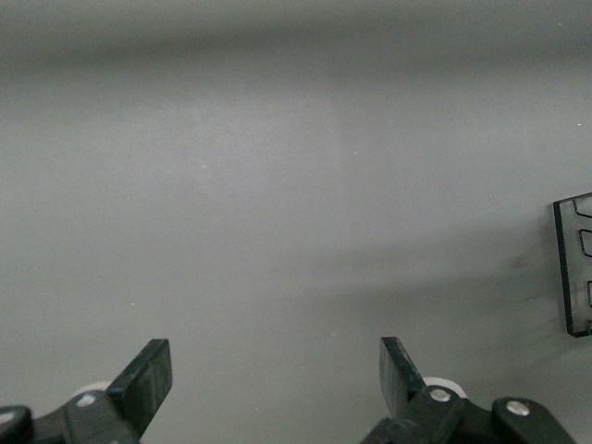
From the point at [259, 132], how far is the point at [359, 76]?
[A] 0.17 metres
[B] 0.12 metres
A
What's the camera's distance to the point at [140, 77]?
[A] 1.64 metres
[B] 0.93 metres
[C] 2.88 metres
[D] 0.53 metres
D
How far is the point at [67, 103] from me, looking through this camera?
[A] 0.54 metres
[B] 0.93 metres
A
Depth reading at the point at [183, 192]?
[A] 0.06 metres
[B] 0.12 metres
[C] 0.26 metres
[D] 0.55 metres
D
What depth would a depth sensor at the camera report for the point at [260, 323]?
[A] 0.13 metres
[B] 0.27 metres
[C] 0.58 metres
C
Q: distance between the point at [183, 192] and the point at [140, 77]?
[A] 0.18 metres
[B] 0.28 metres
A
